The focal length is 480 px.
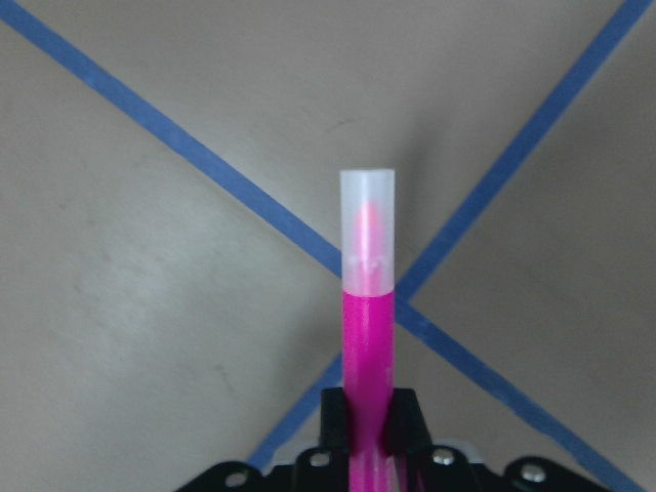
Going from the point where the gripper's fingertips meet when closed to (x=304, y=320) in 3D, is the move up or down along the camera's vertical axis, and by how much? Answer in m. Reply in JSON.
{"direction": "up", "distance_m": 0.024}

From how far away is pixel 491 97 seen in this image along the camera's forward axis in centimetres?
20.9

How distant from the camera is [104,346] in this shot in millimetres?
224

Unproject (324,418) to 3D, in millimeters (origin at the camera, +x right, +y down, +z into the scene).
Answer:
(-2, 49, 136)

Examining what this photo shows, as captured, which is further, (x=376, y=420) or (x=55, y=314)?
(x=55, y=314)

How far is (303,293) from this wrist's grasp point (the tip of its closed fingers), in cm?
7.5

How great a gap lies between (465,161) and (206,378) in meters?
0.157

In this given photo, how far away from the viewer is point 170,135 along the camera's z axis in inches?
8.34

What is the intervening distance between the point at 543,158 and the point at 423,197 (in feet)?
0.184

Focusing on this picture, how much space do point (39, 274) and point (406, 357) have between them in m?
0.175

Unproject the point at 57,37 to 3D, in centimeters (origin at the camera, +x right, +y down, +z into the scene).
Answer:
(-11.9, -9.2, 20.7)

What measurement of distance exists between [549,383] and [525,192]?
0.092 meters

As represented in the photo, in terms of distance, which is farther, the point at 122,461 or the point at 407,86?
the point at 122,461

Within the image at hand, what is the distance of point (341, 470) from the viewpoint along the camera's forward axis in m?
0.109

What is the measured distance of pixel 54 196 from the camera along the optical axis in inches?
8.47

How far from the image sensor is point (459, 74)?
0.208 m

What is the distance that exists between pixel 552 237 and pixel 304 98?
128mm

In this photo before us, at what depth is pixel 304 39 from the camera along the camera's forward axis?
0.678ft

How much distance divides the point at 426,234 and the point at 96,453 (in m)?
0.191

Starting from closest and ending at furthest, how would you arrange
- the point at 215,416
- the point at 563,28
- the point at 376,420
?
the point at 376,420 < the point at 563,28 < the point at 215,416

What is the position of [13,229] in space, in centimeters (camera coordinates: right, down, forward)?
(-14.5, -0.9, 21.7)

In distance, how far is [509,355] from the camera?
224mm

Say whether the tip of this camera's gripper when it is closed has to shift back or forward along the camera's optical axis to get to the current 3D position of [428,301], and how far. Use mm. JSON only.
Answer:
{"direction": "forward", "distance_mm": 61}

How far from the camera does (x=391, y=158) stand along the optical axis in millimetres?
213

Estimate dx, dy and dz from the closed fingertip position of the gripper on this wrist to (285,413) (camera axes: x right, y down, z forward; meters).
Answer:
(-0.034, 0.022, 0.067)

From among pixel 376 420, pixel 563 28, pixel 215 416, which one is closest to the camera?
pixel 376 420
